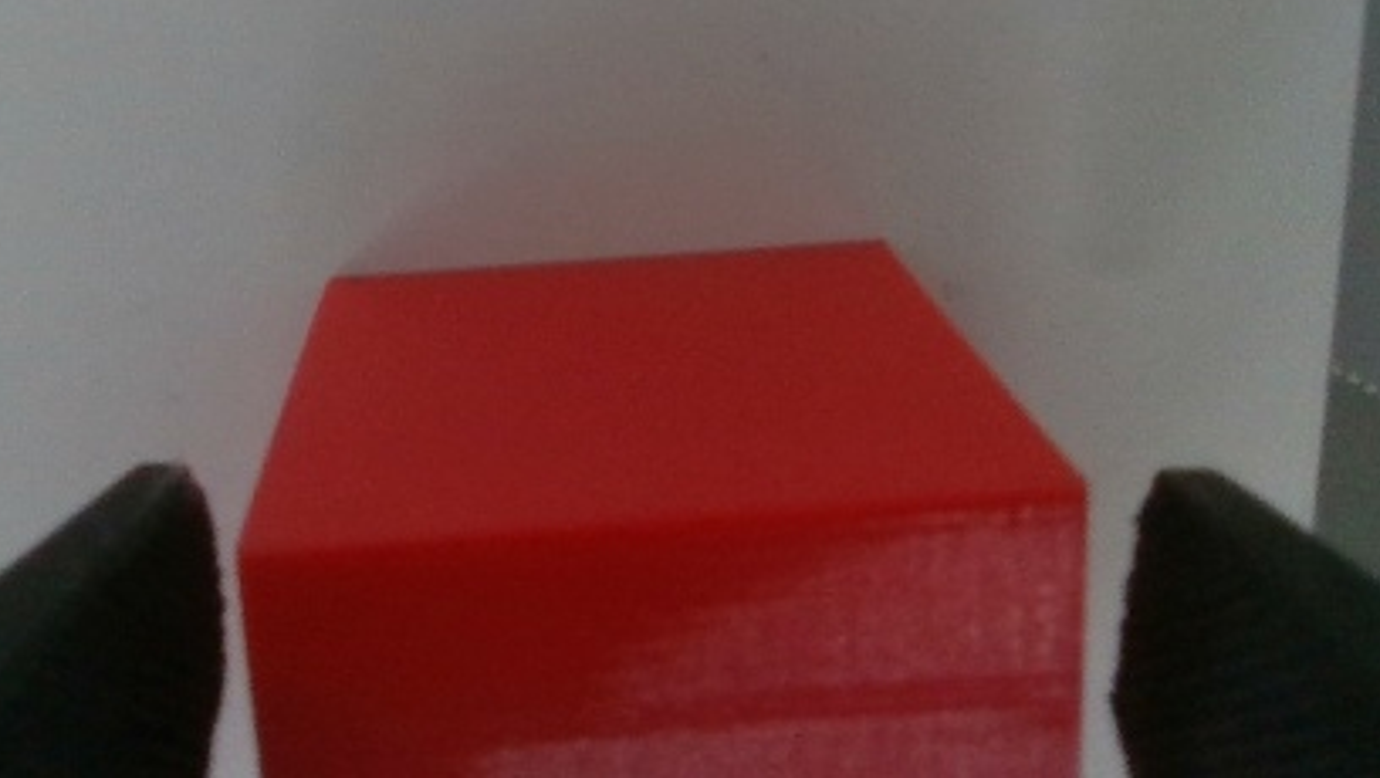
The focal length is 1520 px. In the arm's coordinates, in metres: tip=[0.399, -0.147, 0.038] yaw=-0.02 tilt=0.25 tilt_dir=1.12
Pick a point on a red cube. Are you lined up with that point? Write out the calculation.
Red cube: pixel (647, 475)
Spot straight below the gripper: (667, 588)
Error right in the picture ≈ -0.004 m
Error up in the picture ≈ 0.015 m
Picture right, in the arm's axes = (cos(yaw), sin(yaw)) = (cos(-0.02), sin(-0.02)) = (1.000, -0.020)
Picture up, in the arm's axes = (-sin(yaw), cos(yaw)) = (0.020, 1.000)
Move = error right × picture right + error up × picture up = -0.004 × (1.000, -0.020) + 0.015 × (0.020, 1.000) = (-0.004, 0.015) m
Goal = tip + move = (0.399, -0.147) + (-0.004, 0.015) = (0.395, -0.132) m
Distance to move = √((-0.004)² + 0.015²) = 0.016 m
Lined up (within 0.02 m)? 0.016 < 0.02, so yes
